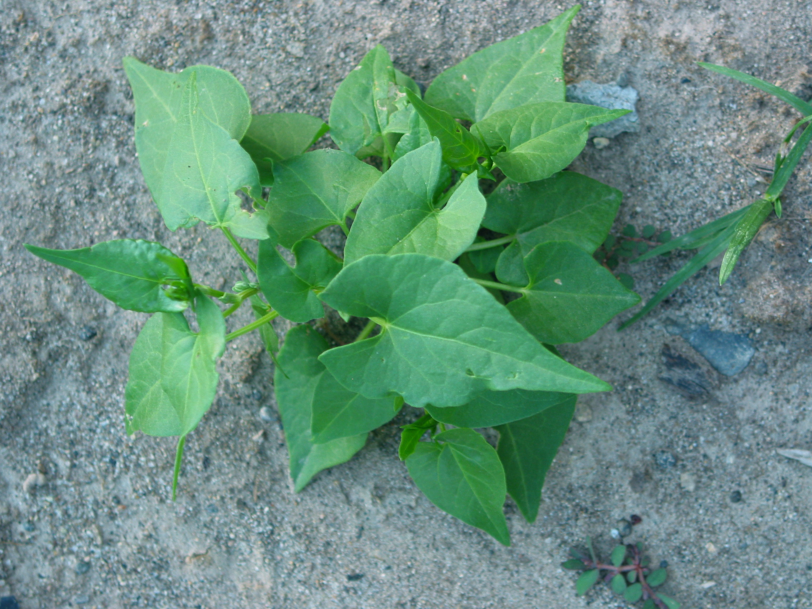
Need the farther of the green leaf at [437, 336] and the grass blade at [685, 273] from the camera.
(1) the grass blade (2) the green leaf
1
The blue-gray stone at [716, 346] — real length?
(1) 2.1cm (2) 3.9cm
1
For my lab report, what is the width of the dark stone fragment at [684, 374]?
0.8cm.
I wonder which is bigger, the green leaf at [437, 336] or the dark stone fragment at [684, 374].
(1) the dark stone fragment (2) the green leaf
2
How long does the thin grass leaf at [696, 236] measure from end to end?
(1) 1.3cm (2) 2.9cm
2
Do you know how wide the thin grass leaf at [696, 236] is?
0.4cm.
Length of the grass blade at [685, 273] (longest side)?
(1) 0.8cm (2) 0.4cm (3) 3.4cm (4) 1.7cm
3
